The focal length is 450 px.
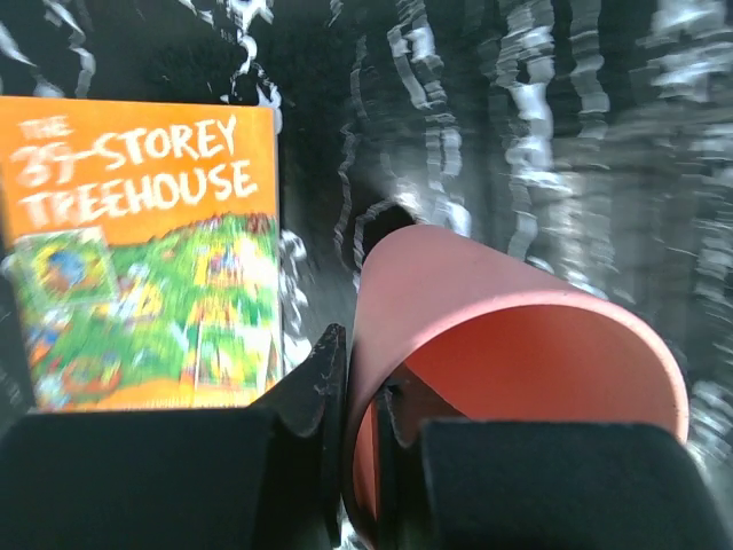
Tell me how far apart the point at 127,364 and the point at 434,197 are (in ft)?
0.64

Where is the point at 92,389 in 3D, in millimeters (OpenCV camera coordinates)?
(-152, 60, 243)

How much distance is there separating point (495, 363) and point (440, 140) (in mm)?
142

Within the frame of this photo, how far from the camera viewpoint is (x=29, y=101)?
0.20m

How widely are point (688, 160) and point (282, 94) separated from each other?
255 millimetres

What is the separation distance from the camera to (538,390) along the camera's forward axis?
0.15 metres

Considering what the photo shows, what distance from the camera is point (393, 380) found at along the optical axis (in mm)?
99

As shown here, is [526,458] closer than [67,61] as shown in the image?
Yes

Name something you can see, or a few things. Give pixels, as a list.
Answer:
- cup [504, 309]

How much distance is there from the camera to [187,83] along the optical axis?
0.23m

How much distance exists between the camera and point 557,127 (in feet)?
0.86

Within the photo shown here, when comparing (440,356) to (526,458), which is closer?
(526,458)

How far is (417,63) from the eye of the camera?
24.2cm

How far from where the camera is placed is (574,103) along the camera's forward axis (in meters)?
0.26

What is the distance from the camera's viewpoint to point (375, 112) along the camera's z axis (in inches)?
9.69

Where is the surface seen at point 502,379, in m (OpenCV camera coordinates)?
(0.049, 0.037, 0.163)

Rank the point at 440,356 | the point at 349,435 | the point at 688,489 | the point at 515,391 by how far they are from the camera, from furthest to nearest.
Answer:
the point at 440,356 → the point at 515,391 → the point at 349,435 → the point at 688,489
